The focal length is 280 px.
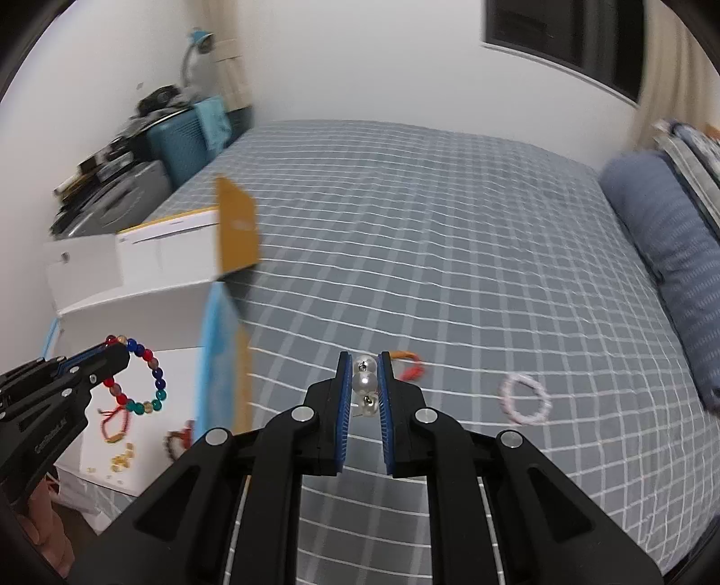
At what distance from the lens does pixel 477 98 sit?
0.77 metres

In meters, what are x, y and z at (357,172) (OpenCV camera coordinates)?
(-0.023, -0.340, 0.729)

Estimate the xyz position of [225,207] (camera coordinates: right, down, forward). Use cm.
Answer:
(-16.7, -10.2, 28.8)

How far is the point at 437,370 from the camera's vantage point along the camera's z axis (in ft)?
1.05

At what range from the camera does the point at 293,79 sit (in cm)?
85.9

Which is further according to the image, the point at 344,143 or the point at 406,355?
the point at 344,143

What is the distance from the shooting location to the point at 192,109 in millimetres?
717

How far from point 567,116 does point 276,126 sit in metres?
1.17

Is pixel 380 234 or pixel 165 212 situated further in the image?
pixel 165 212

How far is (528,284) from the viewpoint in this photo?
17.09 inches

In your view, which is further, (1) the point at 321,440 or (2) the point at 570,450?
(2) the point at 570,450

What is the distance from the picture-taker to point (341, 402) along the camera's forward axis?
8.2cm

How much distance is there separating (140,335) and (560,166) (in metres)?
1.22

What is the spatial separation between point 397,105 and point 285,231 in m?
0.73

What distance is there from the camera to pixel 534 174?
0.71 m

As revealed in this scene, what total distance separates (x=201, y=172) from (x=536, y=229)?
104.9cm

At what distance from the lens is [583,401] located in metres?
0.27

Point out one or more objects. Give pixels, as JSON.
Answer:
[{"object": "bead bracelet", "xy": [135, 376]}]
